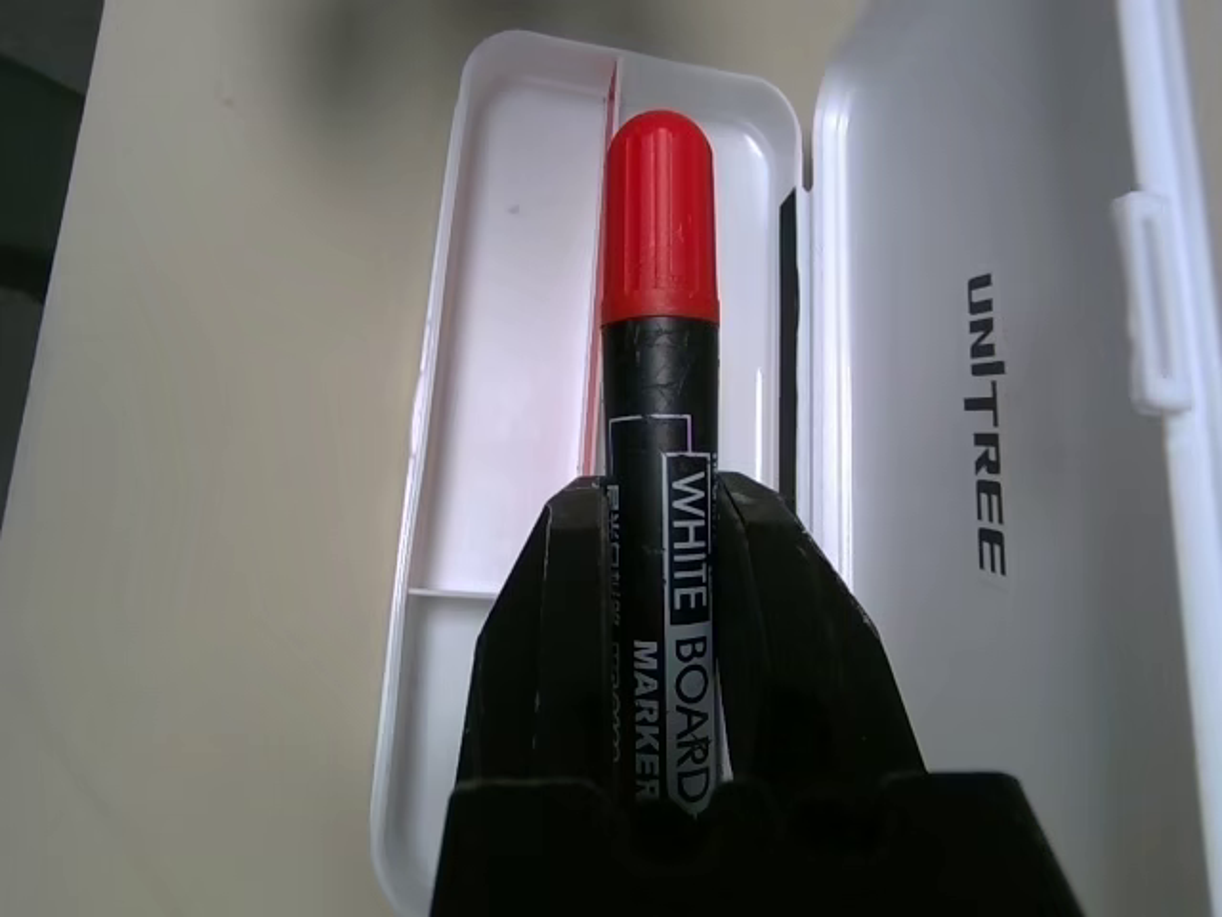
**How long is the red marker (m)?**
Judging from the image, the red marker is about 0.096 m long.

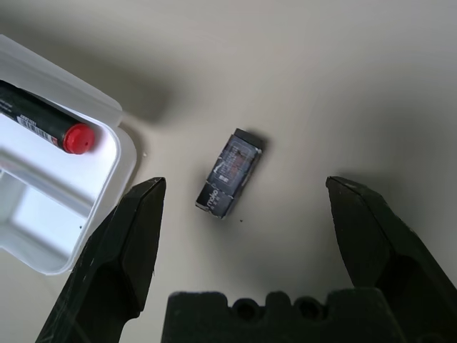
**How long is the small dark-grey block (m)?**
Judging from the image, the small dark-grey block is about 0.042 m long.

